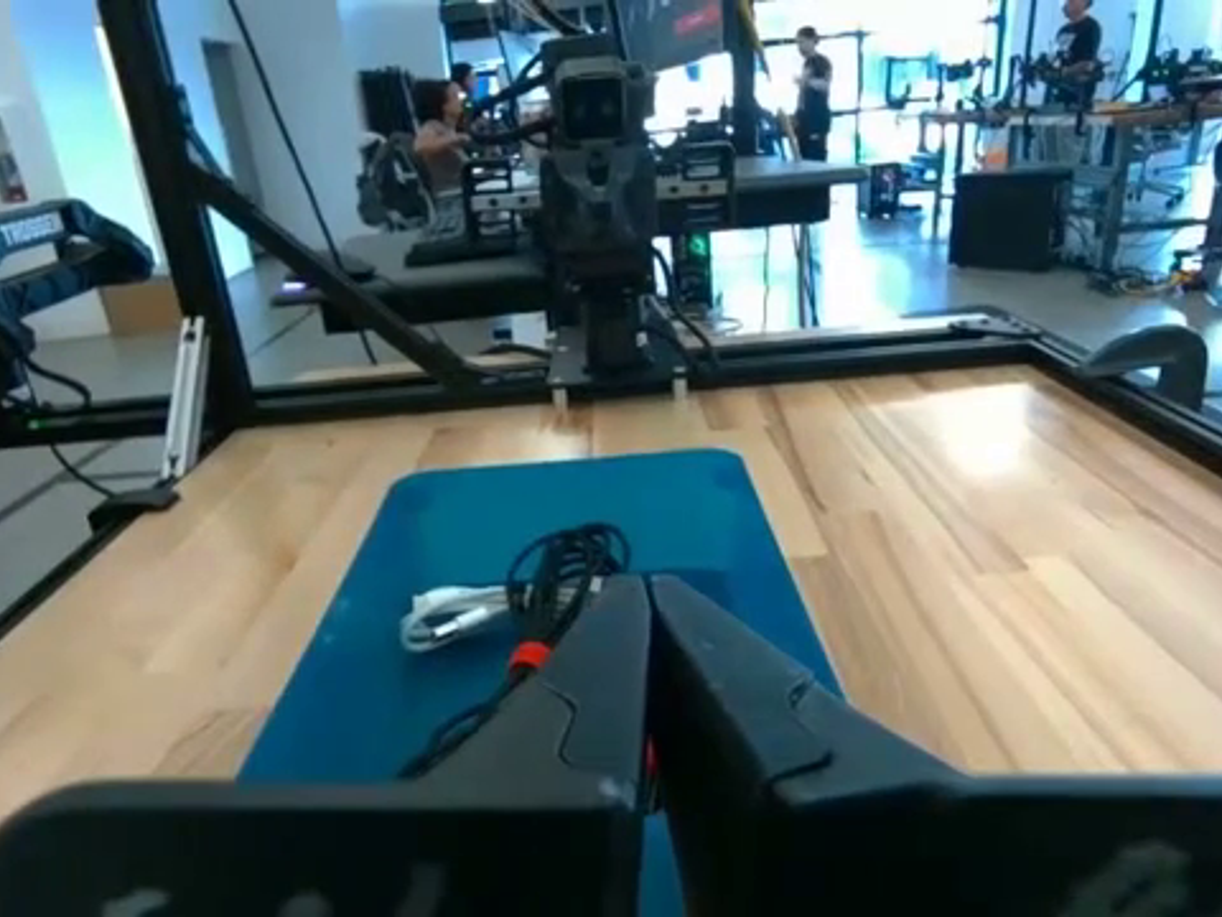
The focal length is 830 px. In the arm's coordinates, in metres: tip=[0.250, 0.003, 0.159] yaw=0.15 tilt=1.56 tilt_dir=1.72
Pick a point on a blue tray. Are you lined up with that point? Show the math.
Blue tray: at (367, 696)
Spot straight below the gripper: below the image
Error right in the image ≈ -0.111 m
Error up in the image ≈ 0.197 m
Image right, in the arm's axes = (cos(yaw), sin(yaw)) = (cos(0.15), sin(0.15)) = (0.989, 0.149)
Image up, in the arm's axes = (-sin(yaw), cos(yaw)) = (-0.149, 0.989)
Move = error right · image right + error up · image up = -0.111 · (0.989, 0.149) + 0.197 · (-0.149, 0.989) = (-0.139, 0.178) m
New position = tip + move = (0.250, 0.003) + (-0.139, 0.178) = (0.111, 0.181) m
Length of the move = √((-0.139)² + 0.178²) = 0.226 m
Lined up (within 0.02 m)? 0.226 ≥ 0.02, so no
